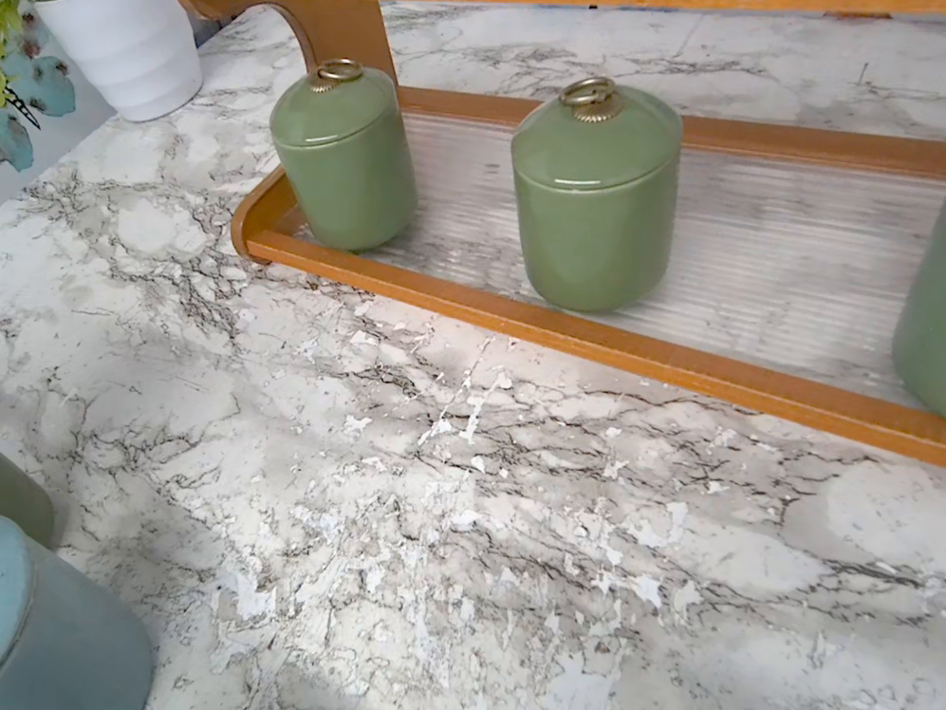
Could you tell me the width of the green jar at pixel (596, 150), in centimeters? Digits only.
7.0
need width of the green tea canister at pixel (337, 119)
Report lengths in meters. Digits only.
0.071
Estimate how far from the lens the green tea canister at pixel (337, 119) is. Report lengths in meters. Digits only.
0.339
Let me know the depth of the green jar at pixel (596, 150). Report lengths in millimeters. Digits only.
268
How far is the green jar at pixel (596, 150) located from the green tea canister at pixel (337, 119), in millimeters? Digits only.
143
